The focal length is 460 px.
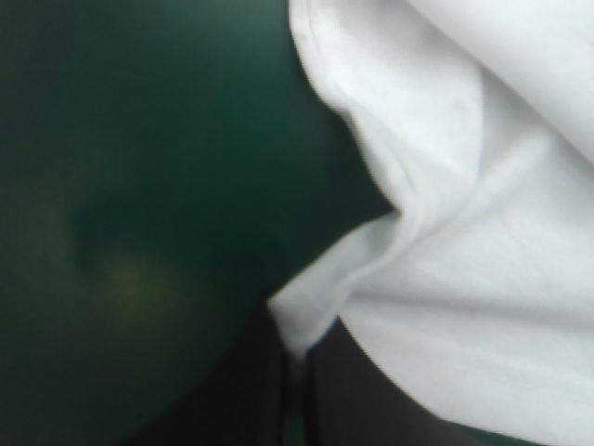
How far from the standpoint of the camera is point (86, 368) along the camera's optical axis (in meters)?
0.126

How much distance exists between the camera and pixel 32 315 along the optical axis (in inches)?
4.79

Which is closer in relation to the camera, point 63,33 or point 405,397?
point 405,397

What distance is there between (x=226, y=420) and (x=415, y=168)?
0.246 feet

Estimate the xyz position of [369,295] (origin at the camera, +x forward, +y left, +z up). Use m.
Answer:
(0.123, -0.020, -0.026)

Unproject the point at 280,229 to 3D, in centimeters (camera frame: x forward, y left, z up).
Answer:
(11.9, 0.3, -0.7)

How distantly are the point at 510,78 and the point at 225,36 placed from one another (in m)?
0.070

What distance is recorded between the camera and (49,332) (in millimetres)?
123

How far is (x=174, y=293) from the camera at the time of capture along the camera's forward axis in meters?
0.122

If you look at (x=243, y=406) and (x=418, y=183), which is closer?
(x=243, y=406)

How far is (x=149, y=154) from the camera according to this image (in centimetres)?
11.2

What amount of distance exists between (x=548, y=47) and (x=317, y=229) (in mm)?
70

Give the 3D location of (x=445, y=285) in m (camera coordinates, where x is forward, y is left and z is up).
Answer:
(0.121, -0.040, -0.023)

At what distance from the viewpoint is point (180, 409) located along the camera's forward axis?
0.067m

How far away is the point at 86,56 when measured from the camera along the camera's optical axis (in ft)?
0.346

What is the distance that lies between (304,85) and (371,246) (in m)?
0.044

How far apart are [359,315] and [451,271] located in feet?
0.088

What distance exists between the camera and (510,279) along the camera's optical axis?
0.403 feet

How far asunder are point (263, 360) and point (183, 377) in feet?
0.189

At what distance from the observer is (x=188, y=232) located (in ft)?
0.386

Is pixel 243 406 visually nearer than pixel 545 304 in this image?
Yes
